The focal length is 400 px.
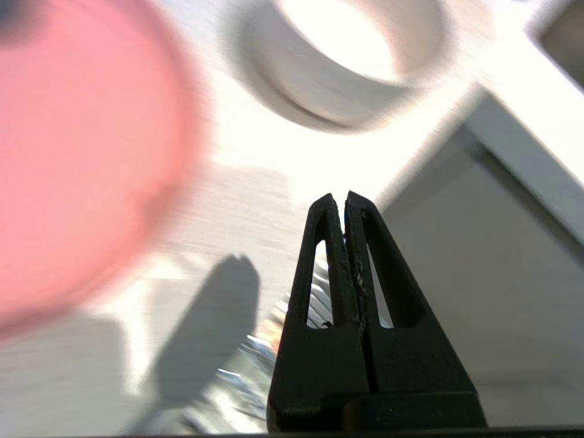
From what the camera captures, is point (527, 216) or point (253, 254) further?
point (527, 216)

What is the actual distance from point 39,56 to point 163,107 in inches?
2.43

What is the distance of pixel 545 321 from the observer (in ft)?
1.60

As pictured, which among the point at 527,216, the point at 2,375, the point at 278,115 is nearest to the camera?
the point at 2,375

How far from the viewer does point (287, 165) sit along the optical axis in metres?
0.25

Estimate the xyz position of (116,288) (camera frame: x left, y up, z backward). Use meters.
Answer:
(0.081, -0.032, -0.187)

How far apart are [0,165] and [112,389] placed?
11.3cm

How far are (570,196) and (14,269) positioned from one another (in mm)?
406

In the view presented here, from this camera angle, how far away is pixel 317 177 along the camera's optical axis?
9.89 inches

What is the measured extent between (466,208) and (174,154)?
1.121 ft

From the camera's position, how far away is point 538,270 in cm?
43.8

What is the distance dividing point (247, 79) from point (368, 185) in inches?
4.07

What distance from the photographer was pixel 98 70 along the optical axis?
21.2 centimetres

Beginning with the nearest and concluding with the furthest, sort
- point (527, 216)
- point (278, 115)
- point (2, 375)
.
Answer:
point (2, 375), point (278, 115), point (527, 216)

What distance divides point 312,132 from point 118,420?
0.19 meters

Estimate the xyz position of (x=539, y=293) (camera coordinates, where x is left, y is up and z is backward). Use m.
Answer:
(-0.298, -0.090, -0.461)

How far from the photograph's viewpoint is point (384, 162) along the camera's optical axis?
269mm

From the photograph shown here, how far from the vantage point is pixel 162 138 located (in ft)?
0.72

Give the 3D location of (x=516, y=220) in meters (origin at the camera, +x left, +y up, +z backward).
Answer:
(-0.238, -0.001, -0.411)

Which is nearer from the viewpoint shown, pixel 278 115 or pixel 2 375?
pixel 2 375

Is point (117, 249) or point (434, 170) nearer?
point (117, 249)

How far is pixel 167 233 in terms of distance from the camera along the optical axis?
205 millimetres

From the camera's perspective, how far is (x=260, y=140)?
0.25 metres
